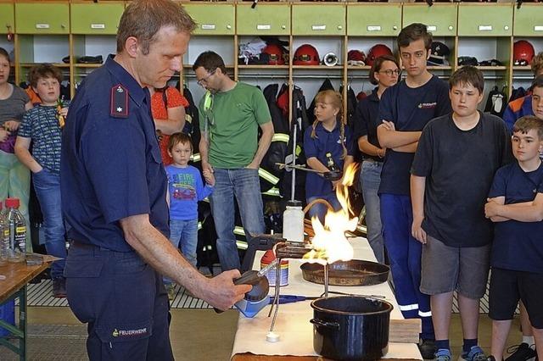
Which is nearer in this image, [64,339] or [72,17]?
[64,339]

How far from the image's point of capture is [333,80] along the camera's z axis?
708 centimetres

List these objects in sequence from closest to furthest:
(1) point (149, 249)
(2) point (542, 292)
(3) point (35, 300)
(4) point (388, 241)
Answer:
(1) point (149, 249) < (2) point (542, 292) < (4) point (388, 241) < (3) point (35, 300)

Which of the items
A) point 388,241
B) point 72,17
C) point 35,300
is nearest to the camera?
point 388,241

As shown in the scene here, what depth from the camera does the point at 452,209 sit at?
3.72 metres

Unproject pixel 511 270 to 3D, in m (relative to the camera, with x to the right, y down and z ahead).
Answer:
(1.14, 0.43, 3.59)

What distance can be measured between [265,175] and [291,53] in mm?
1219

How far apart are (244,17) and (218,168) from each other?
167 centimetres

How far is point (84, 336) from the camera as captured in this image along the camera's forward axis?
446 cm

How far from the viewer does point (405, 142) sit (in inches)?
158

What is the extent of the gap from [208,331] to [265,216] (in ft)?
5.64

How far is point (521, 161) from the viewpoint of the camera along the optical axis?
3564mm

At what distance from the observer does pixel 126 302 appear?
2098 millimetres

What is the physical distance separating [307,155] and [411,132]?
179 cm

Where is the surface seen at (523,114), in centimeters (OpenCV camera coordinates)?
(143, -37, 430)

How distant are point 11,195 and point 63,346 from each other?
1.71 m

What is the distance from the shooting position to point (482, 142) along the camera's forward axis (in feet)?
12.1

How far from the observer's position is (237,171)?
18.2ft

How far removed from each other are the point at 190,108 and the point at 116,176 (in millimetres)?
4550

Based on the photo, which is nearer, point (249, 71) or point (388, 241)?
point (388, 241)

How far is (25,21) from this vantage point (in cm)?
662

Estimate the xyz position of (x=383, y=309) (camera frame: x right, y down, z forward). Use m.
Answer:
(0.30, 0.35, 2.03)

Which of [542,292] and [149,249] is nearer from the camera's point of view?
[149,249]
